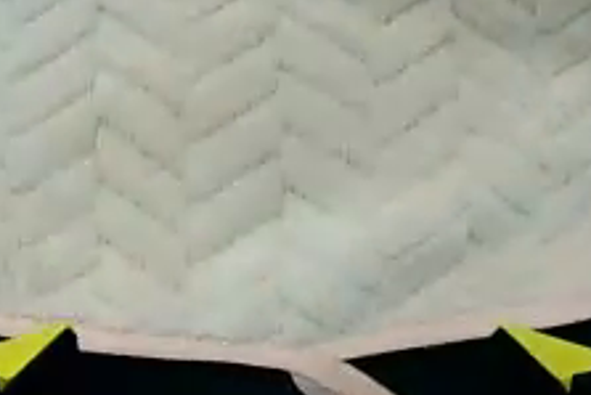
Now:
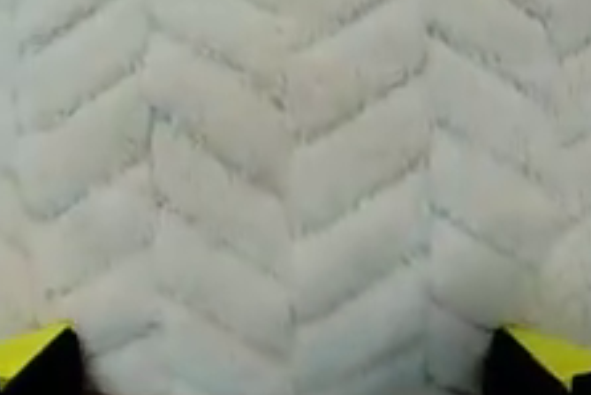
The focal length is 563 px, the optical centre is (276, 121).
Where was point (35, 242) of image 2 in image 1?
[15, 208]
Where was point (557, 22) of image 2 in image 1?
[373, 59]
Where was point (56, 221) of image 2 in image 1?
[30, 193]
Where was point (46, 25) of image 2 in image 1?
[29, 60]
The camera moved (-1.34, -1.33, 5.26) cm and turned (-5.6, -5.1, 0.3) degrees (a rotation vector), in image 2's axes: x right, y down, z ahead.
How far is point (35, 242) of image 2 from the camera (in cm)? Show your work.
Match in image 1: (15, 208)
Lens distortion: too large to triangulate
Depth ≈ 10.1 cm
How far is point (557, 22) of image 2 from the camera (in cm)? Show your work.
Match in image 1: (373, 59)
Lens distortion: too large to triangulate
Depth ≈ 9.7 cm
